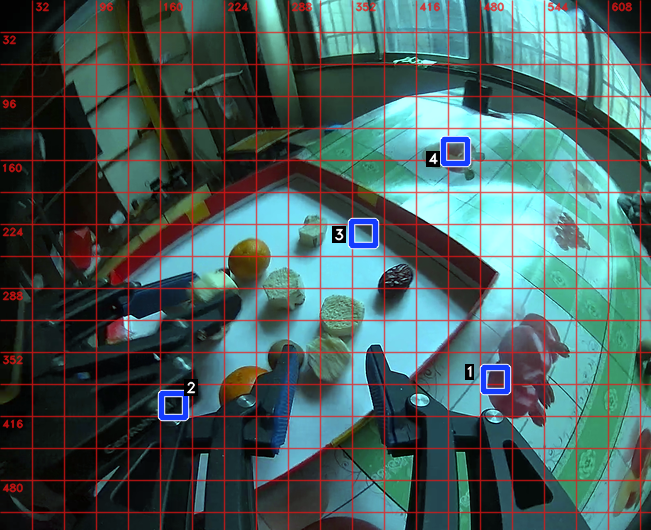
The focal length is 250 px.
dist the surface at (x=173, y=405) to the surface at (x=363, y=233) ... 20 centimeters
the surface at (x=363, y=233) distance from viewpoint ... 22 centimeters
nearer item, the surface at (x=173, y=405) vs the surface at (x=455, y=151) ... the surface at (x=173, y=405)
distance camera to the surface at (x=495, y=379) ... 13 centimeters
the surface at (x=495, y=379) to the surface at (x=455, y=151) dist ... 30 centimeters
